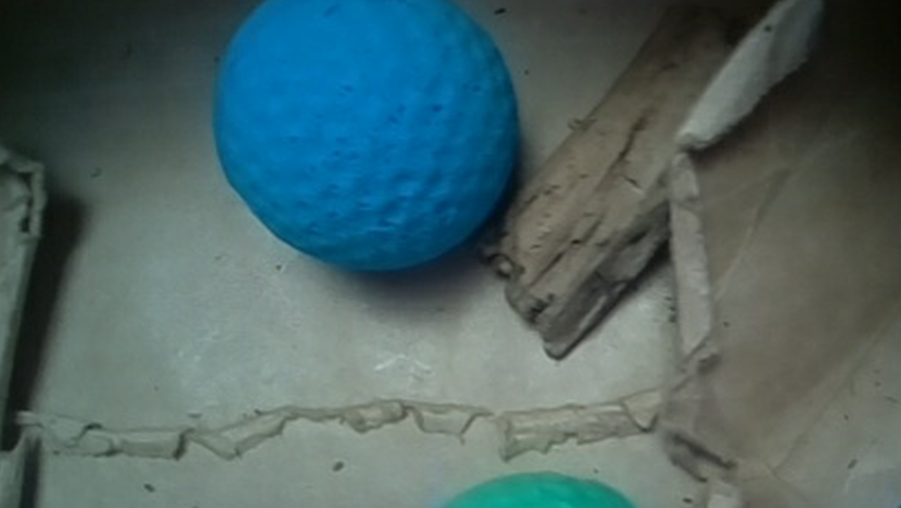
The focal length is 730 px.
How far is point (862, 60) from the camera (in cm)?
11.2
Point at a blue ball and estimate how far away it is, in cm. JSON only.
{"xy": [365, 96], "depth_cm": 8.3}
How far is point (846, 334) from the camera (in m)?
0.113
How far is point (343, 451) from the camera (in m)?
0.114
